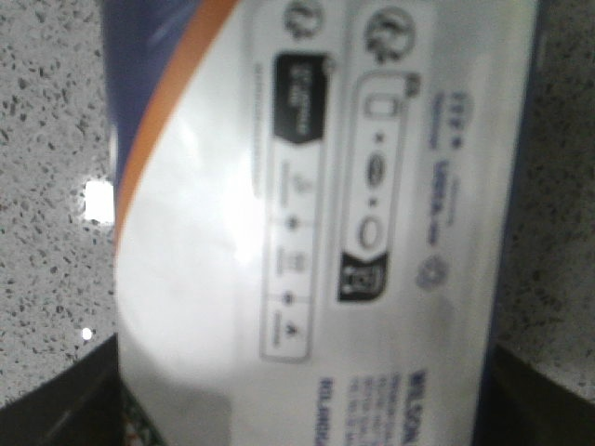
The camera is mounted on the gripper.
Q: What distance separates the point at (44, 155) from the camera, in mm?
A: 134
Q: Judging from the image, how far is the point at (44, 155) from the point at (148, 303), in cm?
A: 9.1
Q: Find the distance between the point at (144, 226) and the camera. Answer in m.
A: 0.063
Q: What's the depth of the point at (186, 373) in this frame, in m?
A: 0.064
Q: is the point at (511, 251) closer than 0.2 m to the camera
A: yes
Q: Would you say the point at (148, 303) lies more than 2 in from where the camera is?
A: yes
